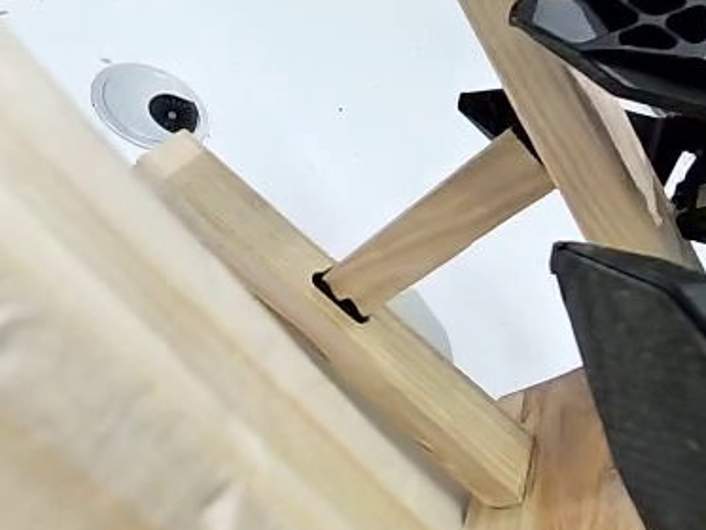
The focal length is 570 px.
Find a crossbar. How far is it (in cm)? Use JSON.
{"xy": [436, 220], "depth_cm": 21.6}
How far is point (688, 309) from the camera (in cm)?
6.8
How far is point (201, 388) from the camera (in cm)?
8.1
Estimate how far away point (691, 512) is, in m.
0.07
